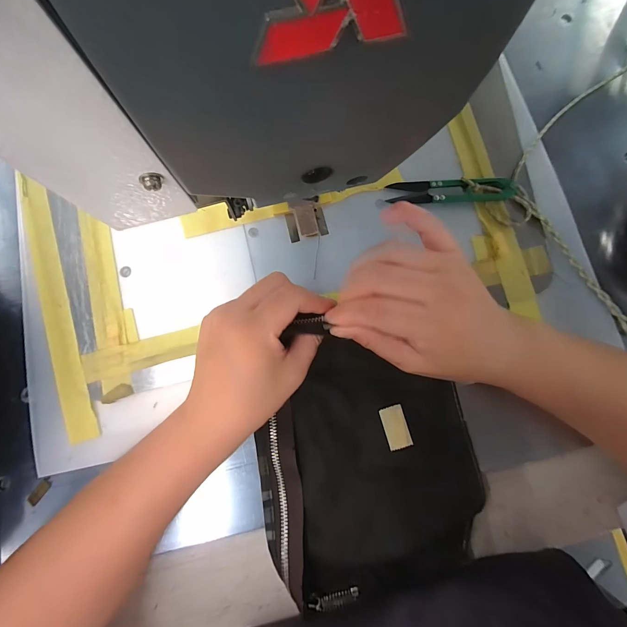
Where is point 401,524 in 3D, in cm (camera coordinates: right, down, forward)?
(6.4, 15.4, 24.6)

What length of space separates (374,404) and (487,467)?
0.350ft

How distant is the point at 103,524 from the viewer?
19.2cm

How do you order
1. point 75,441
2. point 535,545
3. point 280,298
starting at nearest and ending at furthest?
point 280,298 → point 75,441 → point 535,545

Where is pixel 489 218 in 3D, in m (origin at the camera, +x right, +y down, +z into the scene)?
(0.154, -0.085, 0.280)

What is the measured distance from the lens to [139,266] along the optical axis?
266mm

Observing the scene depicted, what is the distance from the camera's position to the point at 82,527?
19.3cm

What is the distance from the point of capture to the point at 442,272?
6.98 inches

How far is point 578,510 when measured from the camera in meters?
0.276

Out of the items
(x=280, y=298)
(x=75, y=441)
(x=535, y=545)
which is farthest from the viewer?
(x=535, y=545)

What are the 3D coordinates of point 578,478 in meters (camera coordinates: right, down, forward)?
(0.211, 0.130, 0.272)

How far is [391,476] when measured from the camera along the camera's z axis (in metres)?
0.254

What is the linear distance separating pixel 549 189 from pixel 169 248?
346 mm

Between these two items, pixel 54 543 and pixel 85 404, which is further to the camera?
pixel 85 404

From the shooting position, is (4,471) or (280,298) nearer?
(280,298)

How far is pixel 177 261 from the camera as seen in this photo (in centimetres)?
27.0

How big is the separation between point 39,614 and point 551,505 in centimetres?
35.9

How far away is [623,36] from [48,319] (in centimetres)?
59.2

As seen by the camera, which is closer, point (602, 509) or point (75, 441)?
point (75, 441)

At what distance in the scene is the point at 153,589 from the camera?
0.824 feet

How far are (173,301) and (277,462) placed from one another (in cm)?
15.8

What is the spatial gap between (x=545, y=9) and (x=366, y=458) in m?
0.456

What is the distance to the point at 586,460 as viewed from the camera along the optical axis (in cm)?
26.6
